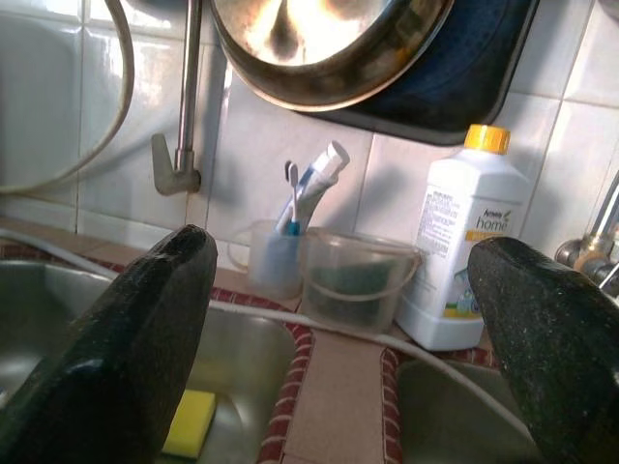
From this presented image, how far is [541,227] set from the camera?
17.80 inches

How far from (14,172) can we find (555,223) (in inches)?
28.01

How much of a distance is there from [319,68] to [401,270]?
0.215m

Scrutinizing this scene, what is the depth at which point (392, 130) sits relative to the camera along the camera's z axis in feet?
1.456

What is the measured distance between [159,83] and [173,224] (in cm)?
18.1

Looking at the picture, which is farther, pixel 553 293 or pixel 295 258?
pixel 295 258

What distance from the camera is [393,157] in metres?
0.462

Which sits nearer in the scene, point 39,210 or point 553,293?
point 553,293

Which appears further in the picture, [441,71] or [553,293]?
[441,71]

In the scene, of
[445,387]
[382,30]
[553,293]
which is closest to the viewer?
[553,293]

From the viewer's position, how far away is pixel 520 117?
0.433 m

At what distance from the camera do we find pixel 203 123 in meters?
0.487

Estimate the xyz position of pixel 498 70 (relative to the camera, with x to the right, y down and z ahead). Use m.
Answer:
(0.188, -0.157, 0.385)

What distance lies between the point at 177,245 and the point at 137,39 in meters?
0.500

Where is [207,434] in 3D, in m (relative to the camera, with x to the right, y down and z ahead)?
(-0.116, 0.235, 0.436)

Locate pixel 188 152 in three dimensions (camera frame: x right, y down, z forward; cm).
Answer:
(-14.7, -9.0, 46.5)

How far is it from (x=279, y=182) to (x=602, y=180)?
37.1cm

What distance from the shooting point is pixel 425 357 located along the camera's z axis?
0.387 metres

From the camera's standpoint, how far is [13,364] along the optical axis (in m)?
0.460

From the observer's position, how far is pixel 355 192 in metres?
0.477

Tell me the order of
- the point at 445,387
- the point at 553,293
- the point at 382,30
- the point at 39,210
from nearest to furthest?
the point at 553,293 → the point at 382,30 → the point at 445,387 → the point at 39,210

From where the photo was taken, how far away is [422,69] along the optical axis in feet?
1.262
